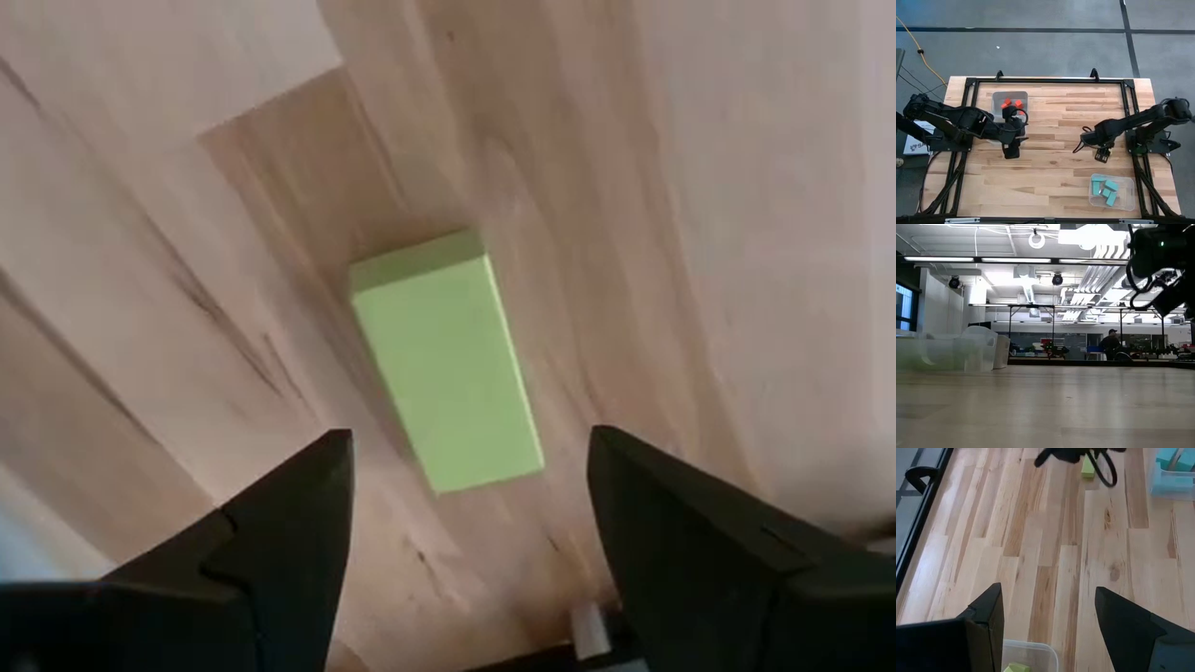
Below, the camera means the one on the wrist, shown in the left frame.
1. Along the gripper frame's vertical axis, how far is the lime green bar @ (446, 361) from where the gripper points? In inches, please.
up: 0.2 inches
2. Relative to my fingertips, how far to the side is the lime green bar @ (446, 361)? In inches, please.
left: 0.2 inches
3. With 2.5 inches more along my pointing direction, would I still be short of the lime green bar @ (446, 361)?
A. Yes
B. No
B
